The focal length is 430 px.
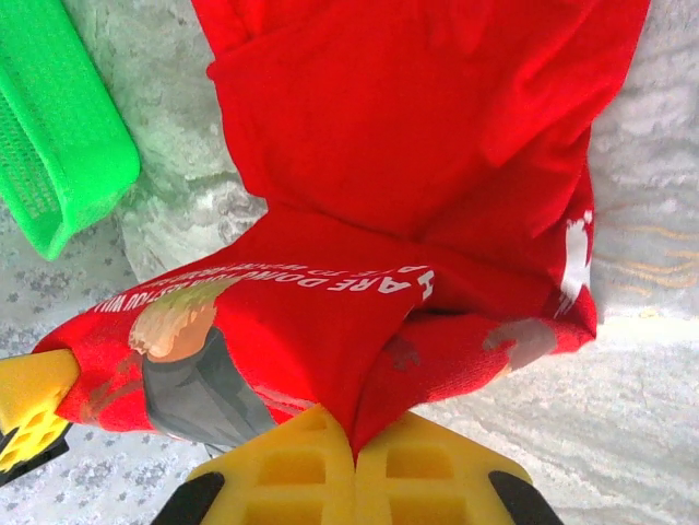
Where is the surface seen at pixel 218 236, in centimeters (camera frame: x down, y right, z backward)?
(-2.6, -13.1, -42.3)

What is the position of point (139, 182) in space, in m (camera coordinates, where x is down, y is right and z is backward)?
(-0.095, -0.248, -0.497)

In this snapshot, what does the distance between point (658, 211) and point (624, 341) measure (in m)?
0.066

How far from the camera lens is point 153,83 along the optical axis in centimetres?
39.1

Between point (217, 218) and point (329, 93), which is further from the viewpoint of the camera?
point (217, 218)

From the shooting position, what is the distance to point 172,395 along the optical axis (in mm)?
142

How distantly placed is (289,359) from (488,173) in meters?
0.143

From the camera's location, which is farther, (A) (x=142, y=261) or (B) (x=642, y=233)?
(A) (x=142, y=261)

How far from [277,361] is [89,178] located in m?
0.401

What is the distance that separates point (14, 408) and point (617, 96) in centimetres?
29.3

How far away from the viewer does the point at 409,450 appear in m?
0.071

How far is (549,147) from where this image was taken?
0.591ft

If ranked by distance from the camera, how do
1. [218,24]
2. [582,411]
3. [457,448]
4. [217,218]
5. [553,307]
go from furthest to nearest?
[217,218] > [218,24] > [582,411] > [553,307] > [457,448]

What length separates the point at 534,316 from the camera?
0.188 meters

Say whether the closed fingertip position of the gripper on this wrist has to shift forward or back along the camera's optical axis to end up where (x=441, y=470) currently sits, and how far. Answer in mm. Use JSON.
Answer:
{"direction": "back", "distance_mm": 23}

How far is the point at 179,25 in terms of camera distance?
33.1cm

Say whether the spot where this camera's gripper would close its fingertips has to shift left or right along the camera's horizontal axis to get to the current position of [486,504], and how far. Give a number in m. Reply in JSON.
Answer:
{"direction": "right", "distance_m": 0.017}

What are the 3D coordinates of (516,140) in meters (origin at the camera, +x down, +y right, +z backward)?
(-0.053, 0.072, -0.185)

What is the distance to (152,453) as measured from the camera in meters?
0.700

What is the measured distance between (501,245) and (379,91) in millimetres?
104

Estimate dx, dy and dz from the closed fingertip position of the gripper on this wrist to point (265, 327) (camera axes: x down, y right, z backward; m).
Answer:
(-0.018, -0.024, -0.021)

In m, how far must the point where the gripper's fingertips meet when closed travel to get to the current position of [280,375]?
0.023

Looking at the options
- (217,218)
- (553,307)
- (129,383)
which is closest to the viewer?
(129,383)

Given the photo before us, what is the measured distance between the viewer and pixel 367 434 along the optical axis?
0.243 feet

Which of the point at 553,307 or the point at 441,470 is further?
the point at 553,307

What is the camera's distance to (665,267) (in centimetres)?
18.0
